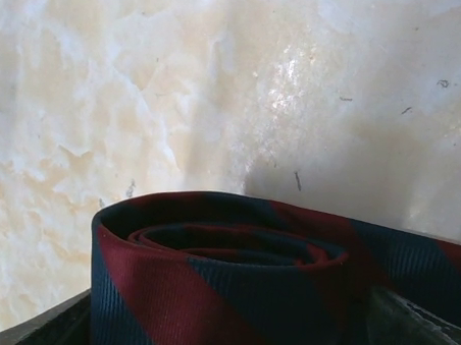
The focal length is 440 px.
### Tell me the distance between the camera and the fabric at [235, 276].
Roughly 4.1 inches.

